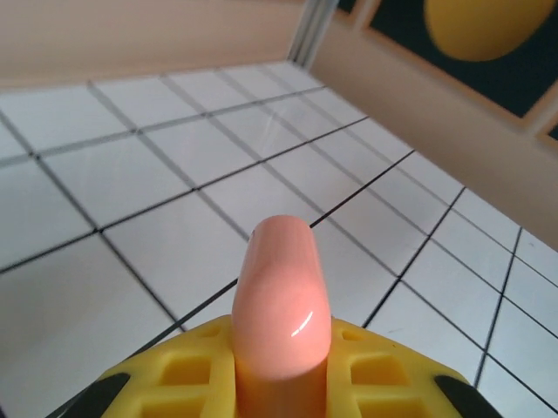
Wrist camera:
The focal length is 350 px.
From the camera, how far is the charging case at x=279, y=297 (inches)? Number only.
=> 3
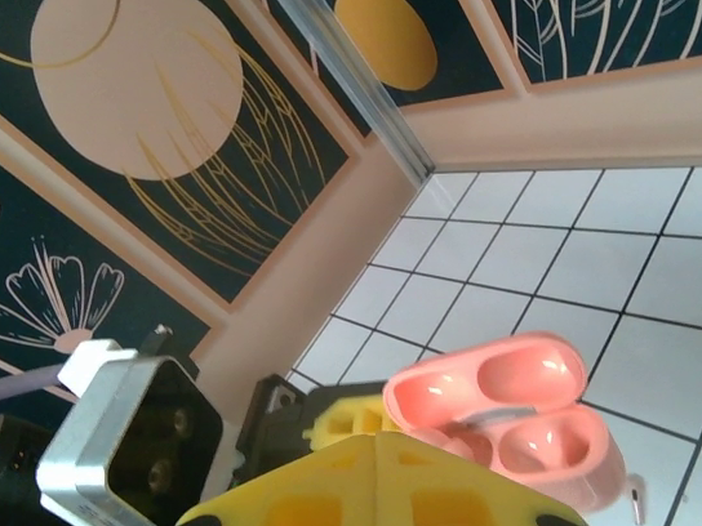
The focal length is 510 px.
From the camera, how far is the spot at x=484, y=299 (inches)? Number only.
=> 24
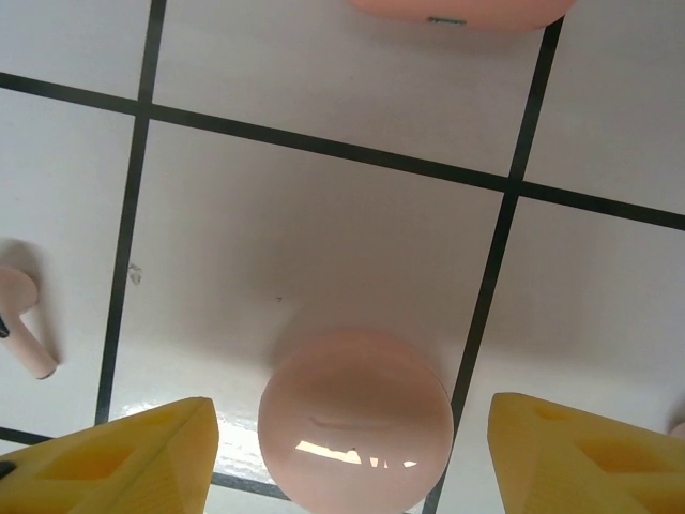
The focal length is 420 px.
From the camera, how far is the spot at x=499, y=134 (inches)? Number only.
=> 4
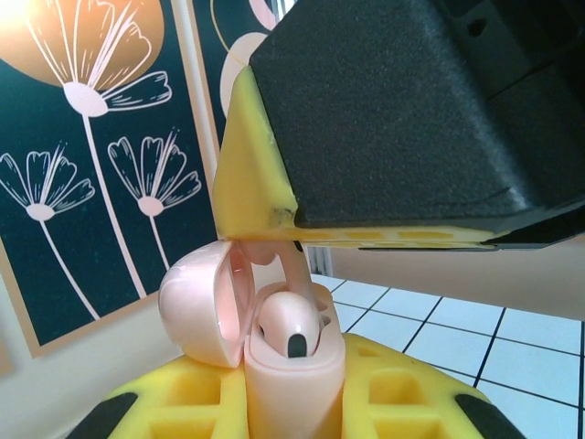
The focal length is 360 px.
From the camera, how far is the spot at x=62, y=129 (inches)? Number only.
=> 18
